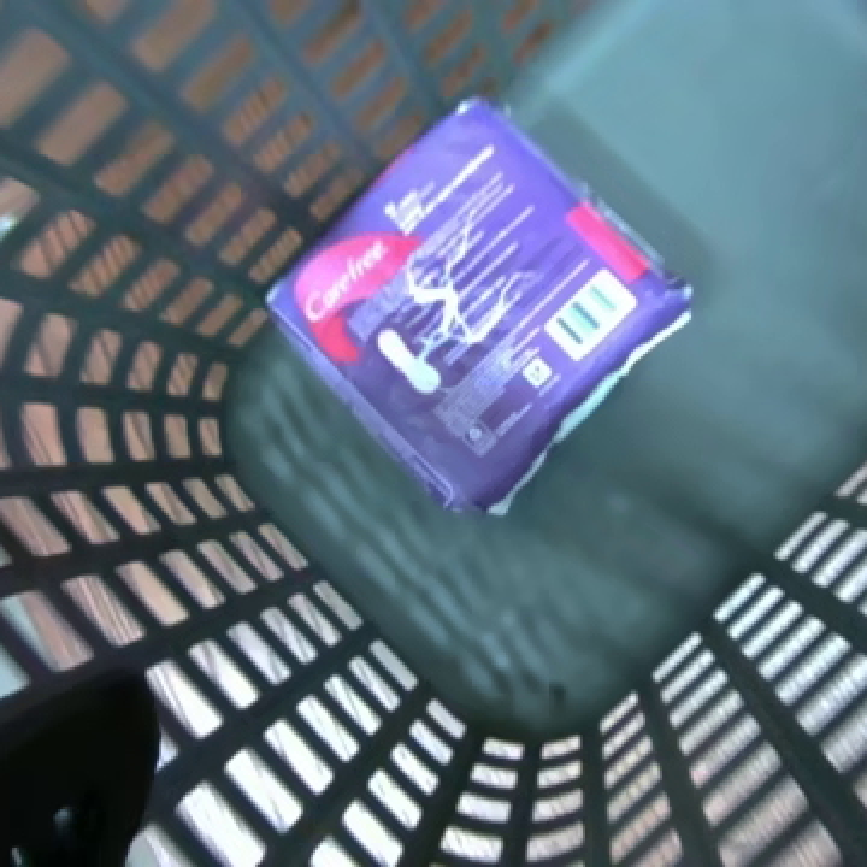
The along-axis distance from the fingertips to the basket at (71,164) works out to 0.17 m.
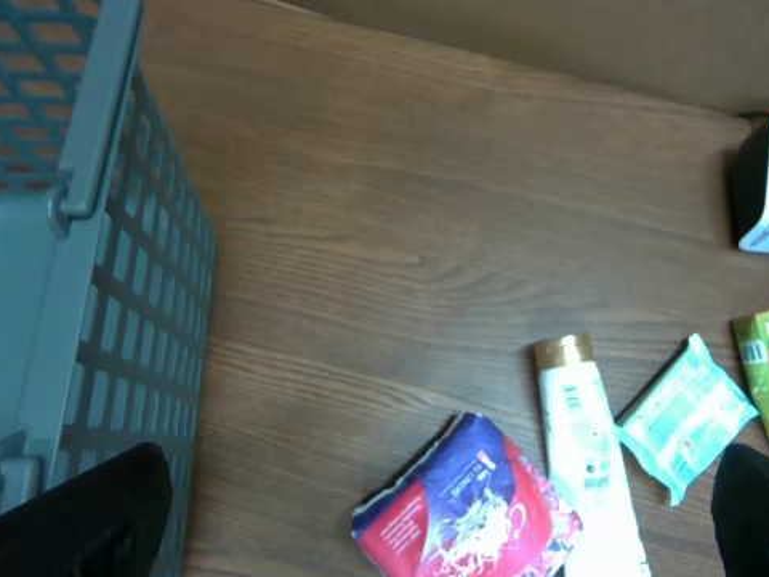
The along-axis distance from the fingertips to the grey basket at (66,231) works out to 0.12 m.
